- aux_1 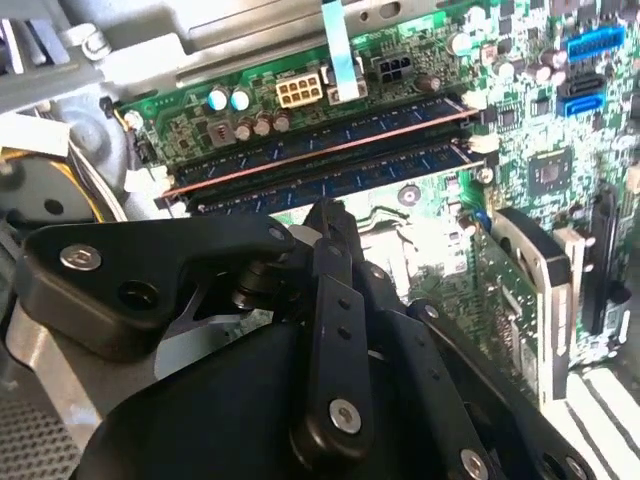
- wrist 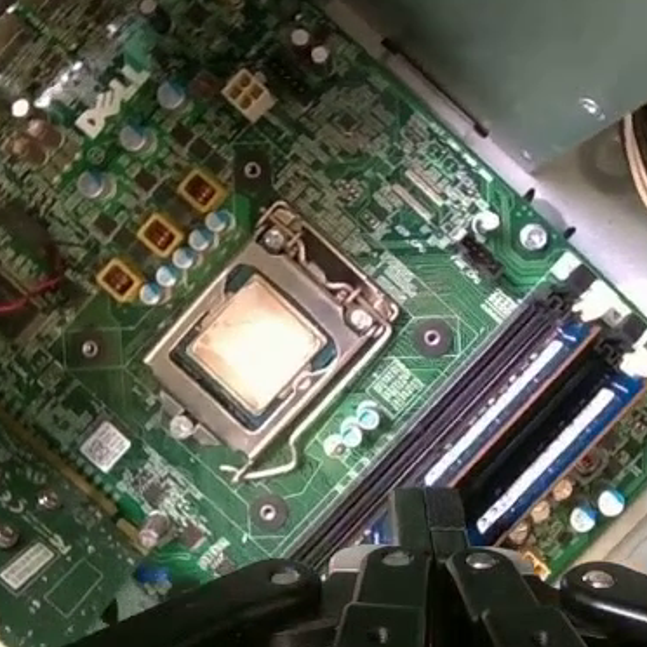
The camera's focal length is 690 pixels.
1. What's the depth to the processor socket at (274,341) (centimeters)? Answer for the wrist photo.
Approximately 21 cm.
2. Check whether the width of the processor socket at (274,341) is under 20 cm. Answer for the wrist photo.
Yep.
